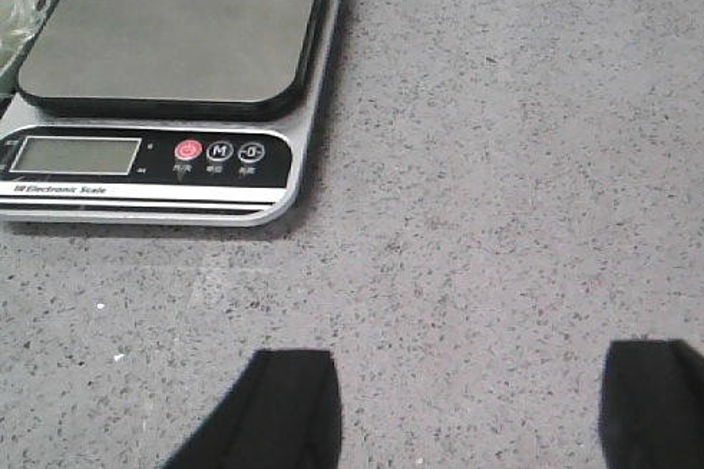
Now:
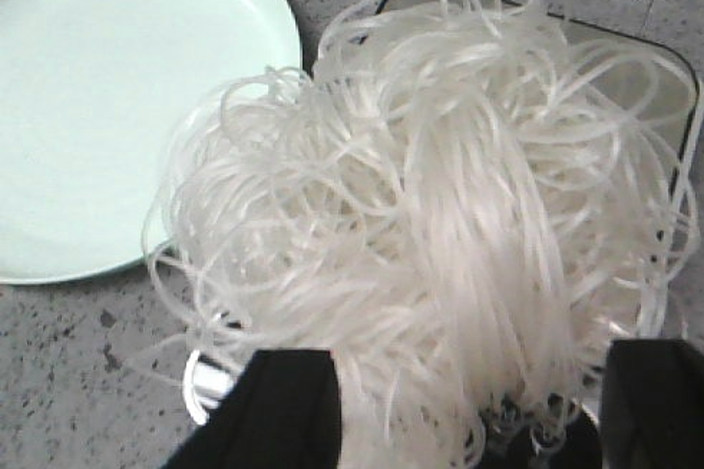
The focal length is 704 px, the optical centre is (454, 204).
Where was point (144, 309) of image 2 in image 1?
out of view
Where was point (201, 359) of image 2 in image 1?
out of view
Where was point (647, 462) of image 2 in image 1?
on the gripper
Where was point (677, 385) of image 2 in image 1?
on the gripper
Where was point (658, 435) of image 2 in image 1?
on the gripper
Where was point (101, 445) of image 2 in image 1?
out of view
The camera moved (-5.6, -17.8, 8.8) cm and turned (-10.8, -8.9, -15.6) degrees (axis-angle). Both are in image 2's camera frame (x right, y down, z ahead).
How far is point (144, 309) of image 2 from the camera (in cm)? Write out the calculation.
Same point in image 1: out of view, so can't triangulate
Estimated depth ≈ 27.7 cm
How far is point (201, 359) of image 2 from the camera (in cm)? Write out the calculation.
Same point in image 1: out of view, so can't triangulate
Estimated depth ≈ 24.7 cm
